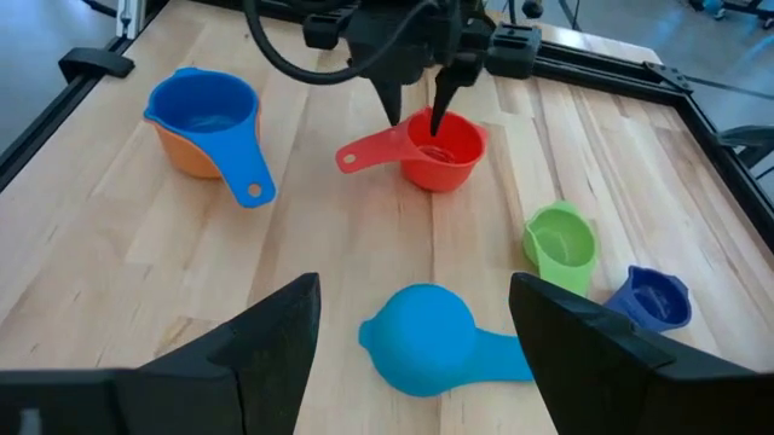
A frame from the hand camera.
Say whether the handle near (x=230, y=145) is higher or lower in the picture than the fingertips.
higher
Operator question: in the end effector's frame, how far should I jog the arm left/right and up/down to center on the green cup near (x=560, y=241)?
right by 148 mm and down by 85 mm
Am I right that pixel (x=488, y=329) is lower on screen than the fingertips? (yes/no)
yes
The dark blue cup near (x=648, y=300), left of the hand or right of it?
right
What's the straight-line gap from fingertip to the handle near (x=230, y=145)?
230 mm
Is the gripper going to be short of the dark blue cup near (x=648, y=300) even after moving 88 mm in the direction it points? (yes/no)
yes
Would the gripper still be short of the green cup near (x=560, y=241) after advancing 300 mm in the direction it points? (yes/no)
no
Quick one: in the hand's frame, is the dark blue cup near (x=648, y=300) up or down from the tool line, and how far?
down by 129 mm
